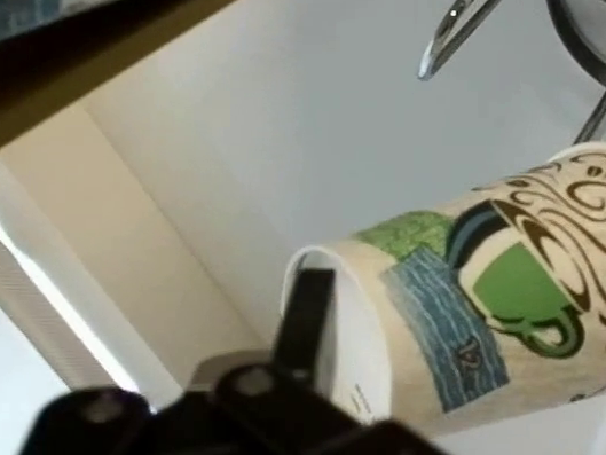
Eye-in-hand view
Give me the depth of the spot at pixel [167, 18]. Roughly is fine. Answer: 20 cm
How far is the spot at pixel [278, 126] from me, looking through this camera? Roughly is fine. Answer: 71 cm
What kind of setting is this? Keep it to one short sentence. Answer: It looks like an indoor spot with plain pale walls or surfaces.
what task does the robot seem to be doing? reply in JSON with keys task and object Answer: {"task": "gripping or handling a cup by its rim", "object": "patterned paper cup"}
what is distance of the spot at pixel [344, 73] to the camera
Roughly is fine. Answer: 64 cm
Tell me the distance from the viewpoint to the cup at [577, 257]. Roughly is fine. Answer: 24 cm
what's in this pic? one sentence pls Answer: A tilted wrist-camera view of a dark gripper with one finger inside the open end of a beige paper cup that has a green mug printed on it, with a shiny metal object at the top right.
